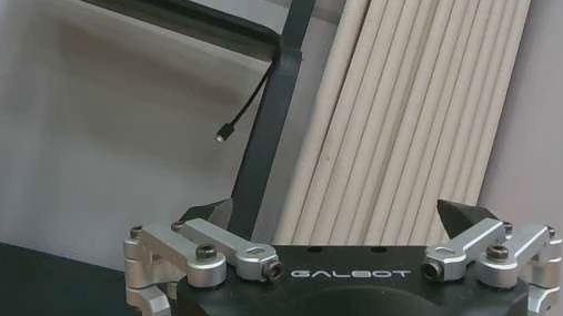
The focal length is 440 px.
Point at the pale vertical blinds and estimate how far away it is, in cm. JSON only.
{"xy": [431, 61], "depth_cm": 82.1}
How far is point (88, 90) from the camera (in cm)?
84.7
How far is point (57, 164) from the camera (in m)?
0.843
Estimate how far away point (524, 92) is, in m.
0.849
